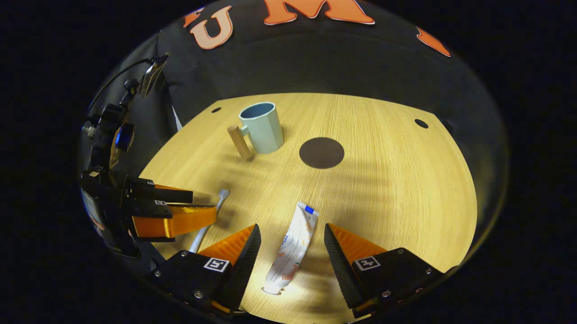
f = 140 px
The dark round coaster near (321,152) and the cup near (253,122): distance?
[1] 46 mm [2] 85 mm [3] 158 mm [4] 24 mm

3

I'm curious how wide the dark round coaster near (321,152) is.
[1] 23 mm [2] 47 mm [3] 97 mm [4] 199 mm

3

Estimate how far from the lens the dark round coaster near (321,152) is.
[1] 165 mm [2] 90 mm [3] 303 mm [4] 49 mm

3

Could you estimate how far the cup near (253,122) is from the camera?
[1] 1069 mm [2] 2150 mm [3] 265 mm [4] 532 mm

3

